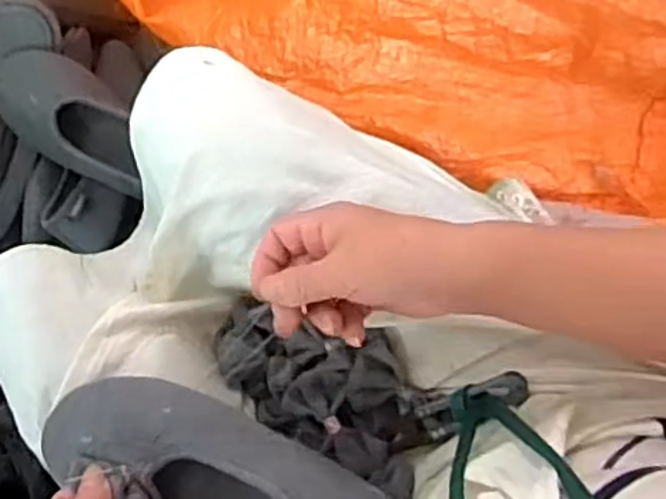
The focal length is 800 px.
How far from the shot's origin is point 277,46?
74.7 cm

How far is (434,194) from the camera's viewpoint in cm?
55.3

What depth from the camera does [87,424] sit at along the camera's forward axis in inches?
19.53

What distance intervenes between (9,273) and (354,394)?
0.837 feet

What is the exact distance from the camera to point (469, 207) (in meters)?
0.56

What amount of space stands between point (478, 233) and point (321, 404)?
0.551 feet

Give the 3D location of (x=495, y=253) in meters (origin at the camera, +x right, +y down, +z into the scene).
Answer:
(0.082, 0.002, 0.443)

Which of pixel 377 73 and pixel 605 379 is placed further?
pixel 377 73

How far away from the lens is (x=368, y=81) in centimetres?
79.2

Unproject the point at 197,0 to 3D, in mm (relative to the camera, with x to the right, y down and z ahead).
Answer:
(-129, -229, 734)

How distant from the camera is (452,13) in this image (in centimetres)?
77.8

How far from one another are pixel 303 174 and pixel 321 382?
13.9 centimetres

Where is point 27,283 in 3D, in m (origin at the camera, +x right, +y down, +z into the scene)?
(-0.216, 0.024, 0.538)

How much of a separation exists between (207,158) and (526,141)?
1.412ft

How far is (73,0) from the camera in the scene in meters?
0.84

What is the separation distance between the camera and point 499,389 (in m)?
0.51

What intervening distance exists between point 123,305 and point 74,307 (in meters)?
0.03

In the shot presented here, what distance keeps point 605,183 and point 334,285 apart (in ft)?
1.65

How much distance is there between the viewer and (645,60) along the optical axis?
2.766ft
